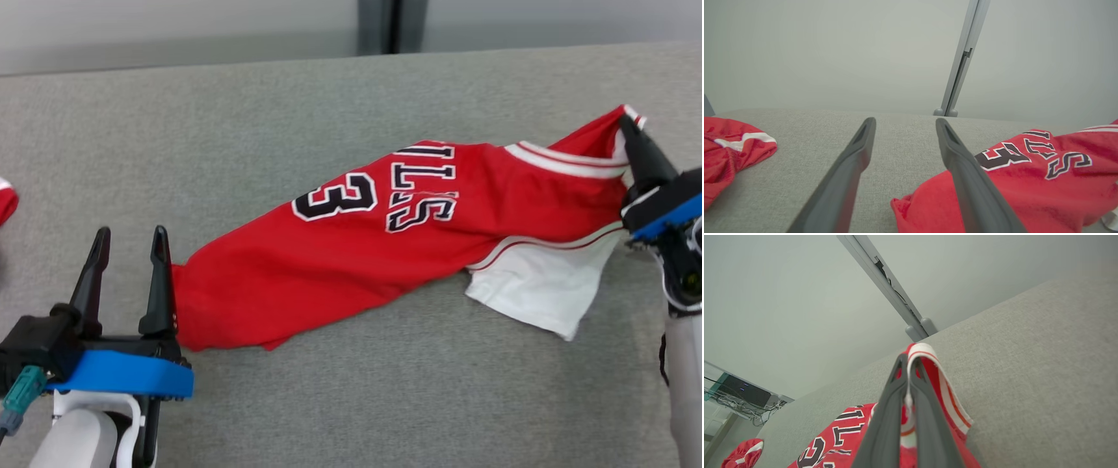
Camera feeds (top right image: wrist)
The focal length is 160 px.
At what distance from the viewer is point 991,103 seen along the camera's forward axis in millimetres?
719

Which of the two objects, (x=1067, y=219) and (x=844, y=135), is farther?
(x=844, y=135)

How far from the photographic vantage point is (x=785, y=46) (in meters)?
0.528

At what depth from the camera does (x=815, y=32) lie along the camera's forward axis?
1.692 feet

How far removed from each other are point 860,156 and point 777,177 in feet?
0.637

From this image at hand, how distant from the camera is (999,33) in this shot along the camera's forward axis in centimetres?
56.8

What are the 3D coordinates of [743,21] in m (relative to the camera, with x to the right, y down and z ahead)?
(-0.540, -0.294, 0.475)

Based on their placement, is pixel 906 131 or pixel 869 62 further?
pixel 869 62

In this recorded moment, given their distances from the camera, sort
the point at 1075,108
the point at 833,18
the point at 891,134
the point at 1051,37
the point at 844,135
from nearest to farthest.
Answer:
the point at 844,135 < the point at 891,134 < the point at 833,18 < the point at 1051,37 < the point at 1075,108

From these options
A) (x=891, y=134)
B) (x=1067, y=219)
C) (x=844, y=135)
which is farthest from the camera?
(x=891, y=134)

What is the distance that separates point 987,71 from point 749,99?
0.966 metres

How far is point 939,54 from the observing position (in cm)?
59.0

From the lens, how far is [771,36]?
508mm

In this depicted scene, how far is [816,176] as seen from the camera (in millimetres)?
202

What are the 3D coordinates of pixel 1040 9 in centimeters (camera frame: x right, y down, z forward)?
(46.4, -36.6, 53.6)

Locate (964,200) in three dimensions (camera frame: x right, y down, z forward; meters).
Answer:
(0.022, 0.036, 0.064)

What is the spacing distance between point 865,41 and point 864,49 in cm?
2.5

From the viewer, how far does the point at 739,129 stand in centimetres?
23.8

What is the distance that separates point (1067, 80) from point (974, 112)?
1.464 feet

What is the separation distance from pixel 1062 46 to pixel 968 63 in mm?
395

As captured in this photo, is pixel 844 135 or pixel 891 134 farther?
pixel 891 134

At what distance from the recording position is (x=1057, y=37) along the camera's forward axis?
59.0 cm

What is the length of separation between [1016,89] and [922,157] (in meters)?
0.650
